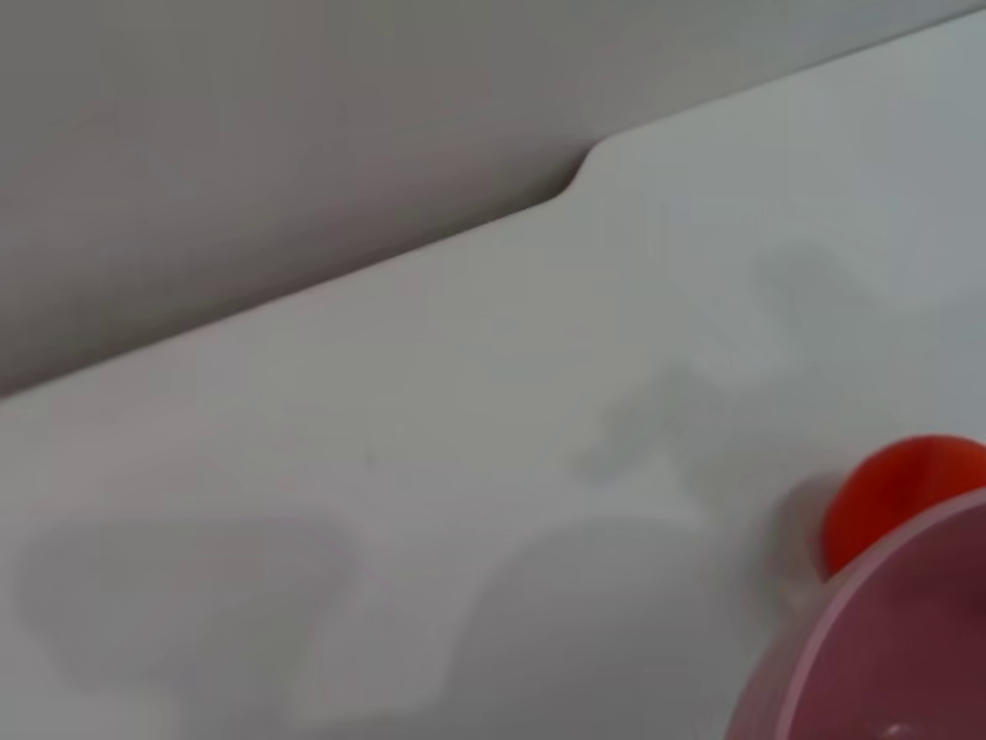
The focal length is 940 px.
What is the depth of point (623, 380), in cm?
39.0
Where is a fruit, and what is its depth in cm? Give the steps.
Position in the image: (902, 497)
Edge pixels: (822, 532), (976, 442)
Size in pixels = √((976 - 822)² + (532 - 442)²) = 178 px
Real size ≈ 6.3 cm
Distance from the camera = focal length · real size / size in pixels = 940 · 6.3 / 178 = 33.3 cm
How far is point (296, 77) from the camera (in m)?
0.333
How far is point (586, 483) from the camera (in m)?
0.359
